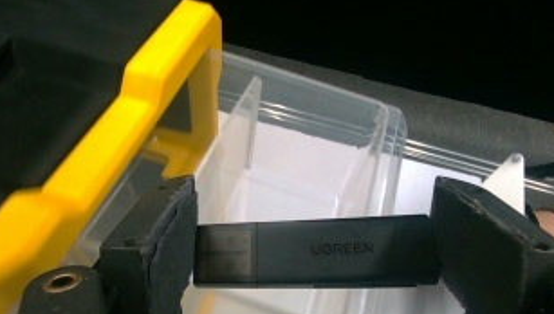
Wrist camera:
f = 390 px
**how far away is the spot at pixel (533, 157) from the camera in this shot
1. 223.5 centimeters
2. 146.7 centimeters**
2

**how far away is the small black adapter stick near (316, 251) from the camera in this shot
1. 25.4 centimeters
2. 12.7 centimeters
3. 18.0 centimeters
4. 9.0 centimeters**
4

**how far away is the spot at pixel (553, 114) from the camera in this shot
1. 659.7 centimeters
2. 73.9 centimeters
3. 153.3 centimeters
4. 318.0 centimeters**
3

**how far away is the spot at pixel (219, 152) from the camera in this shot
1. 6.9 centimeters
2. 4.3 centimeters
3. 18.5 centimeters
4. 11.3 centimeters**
3

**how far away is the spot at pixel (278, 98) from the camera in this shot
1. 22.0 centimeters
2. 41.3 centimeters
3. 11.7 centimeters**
1

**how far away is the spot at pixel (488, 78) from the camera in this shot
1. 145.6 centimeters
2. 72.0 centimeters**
1

